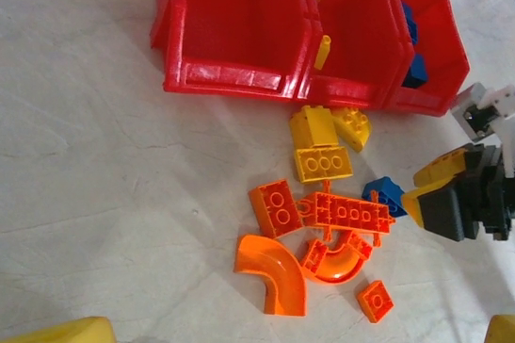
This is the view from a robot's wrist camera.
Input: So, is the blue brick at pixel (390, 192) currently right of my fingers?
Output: yes
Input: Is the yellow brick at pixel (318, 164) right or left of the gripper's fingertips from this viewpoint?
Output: right
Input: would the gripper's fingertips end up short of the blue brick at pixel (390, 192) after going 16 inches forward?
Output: no
